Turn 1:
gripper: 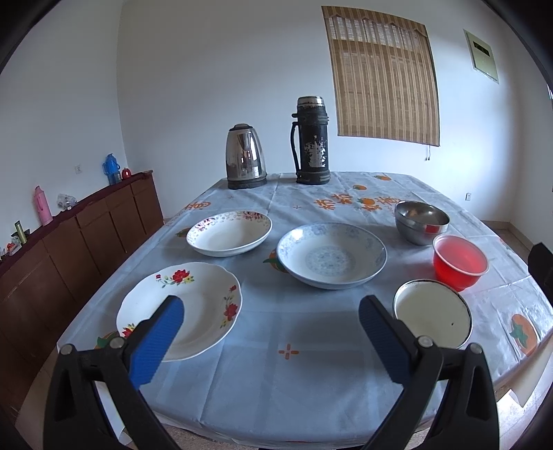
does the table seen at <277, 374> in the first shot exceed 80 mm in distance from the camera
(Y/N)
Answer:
Y
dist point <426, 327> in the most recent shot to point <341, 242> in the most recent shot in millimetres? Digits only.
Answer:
217
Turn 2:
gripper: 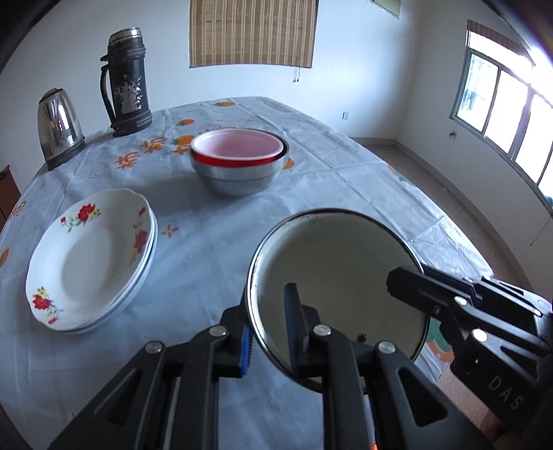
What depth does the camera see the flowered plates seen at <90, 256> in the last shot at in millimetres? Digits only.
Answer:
168
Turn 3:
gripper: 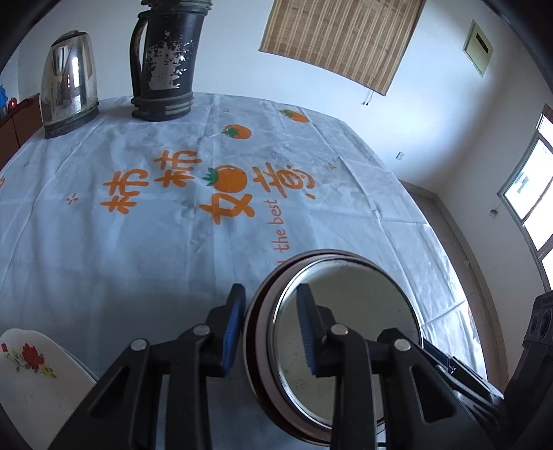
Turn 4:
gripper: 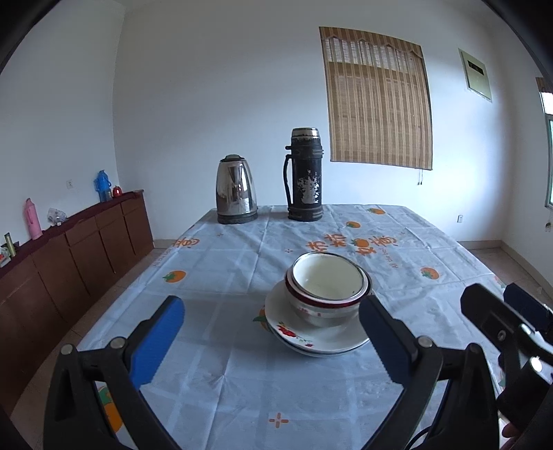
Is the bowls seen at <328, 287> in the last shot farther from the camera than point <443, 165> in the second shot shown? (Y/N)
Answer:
N
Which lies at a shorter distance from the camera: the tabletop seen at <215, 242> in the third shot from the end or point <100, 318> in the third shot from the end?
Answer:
point <100, 318> in the third shot from the end
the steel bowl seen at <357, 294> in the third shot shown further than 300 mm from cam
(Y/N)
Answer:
N
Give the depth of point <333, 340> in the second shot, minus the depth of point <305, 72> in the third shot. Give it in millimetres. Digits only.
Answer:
-1205
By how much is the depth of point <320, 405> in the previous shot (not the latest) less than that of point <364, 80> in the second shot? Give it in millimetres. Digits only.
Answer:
1782
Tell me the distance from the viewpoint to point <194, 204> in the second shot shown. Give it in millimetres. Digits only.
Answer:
257
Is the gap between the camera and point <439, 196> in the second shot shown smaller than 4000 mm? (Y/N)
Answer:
Y
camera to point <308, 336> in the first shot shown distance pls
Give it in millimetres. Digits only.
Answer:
220
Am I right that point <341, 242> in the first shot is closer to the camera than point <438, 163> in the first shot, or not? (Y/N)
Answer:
Y
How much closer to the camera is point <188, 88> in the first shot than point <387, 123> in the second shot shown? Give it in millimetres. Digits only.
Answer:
779
